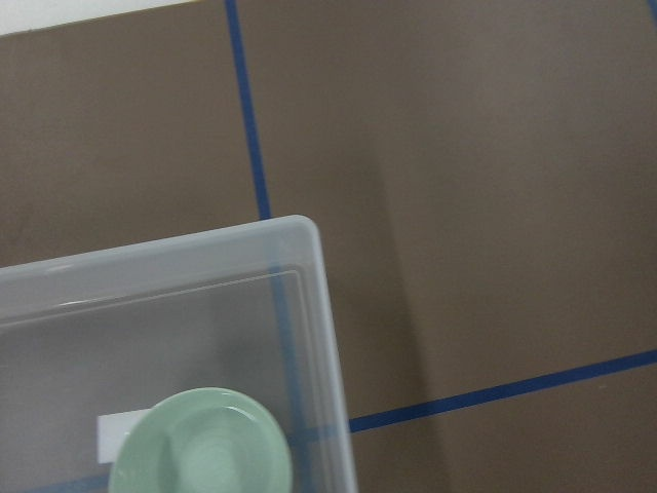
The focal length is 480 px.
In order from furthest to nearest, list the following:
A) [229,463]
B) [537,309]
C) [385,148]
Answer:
[385,148], [537,309], [229,463]

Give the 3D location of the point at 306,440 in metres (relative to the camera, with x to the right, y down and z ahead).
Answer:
(-0.017, 0.146, 0.366)

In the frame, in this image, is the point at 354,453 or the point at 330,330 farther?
the point at 354,453

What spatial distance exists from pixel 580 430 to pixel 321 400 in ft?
0.67

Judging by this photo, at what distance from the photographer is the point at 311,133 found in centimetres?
42.4

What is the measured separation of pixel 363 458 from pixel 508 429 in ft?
0.38

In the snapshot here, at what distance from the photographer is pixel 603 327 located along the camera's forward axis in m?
0.39

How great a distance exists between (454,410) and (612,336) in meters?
0.14

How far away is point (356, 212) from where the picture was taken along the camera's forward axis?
16.07 inches

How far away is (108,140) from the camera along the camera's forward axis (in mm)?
417

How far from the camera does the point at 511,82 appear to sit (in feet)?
1.45

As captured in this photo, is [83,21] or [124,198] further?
[83,21]

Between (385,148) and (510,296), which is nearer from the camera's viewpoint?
(510,296)

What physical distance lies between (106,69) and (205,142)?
11.8 centimetres

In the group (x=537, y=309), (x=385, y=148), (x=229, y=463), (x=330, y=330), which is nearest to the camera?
(x=330, y=330)

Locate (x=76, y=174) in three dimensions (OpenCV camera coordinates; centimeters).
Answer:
(-21.7, -6.5, 40.9)

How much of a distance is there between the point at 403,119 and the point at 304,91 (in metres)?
0.09

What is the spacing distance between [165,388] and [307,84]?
0.29 m

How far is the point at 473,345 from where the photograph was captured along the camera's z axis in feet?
1.26

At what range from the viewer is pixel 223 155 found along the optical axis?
0.42 metres

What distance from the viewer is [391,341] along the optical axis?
384 millimetres

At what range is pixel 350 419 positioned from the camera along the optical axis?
37.0 cm

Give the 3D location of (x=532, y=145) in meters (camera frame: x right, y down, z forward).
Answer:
(0.182, -0.093, 0.427)
